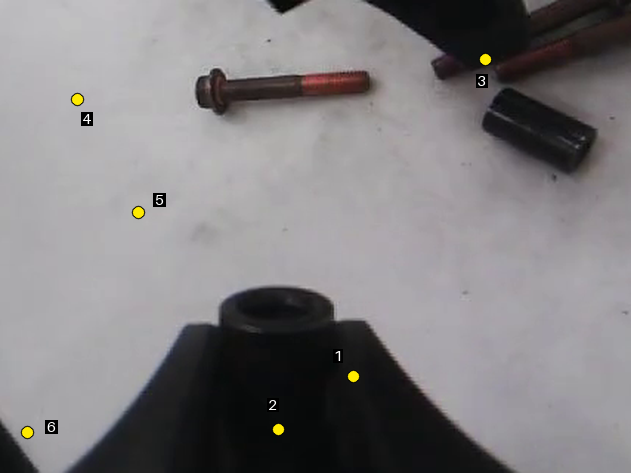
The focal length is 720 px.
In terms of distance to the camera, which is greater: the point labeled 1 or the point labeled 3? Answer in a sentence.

That's the point labeled 3.

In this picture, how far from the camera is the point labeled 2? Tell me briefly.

Maybe 10.7cm.

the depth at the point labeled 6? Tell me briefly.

About 30.7cm from the camera.

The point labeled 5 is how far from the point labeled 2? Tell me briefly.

About 22.4cm, straight-line.

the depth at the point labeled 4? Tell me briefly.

Maybe 34.3cm.

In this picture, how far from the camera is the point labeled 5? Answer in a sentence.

The camera is 31.6cm from the point labeled 5.

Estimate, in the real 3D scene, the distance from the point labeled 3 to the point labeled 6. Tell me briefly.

About 23.5cm, straight-line.

